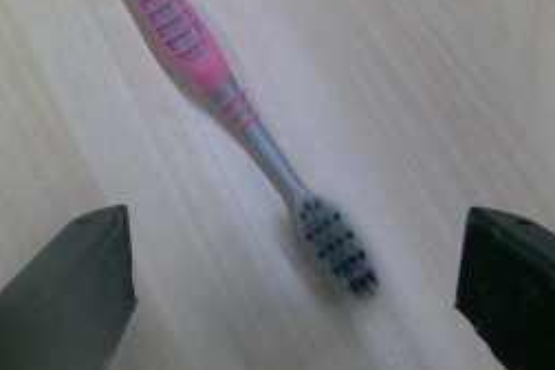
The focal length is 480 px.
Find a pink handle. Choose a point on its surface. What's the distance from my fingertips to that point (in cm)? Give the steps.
Where the fingertips would meet: pixel (289, 243), depth ≈ 11.2 cm
Pink handle: pixel (179, 29), depth ≈ 13.8 cm
Ahead = object depth − fingertip depth = 13.8 − 11.2 = 2.6 cm
Right of the fingertips ≈ -3.0 cm
Down from the fingertips ≈ -6.0 cm
Straight-line distance = √(ahead² + right² + down²) = √(2.6² + (-3.0)² + (-6.0)²) = 7.2 cm
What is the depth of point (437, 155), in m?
0.141
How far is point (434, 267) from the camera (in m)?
0.136
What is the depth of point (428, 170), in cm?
14.0
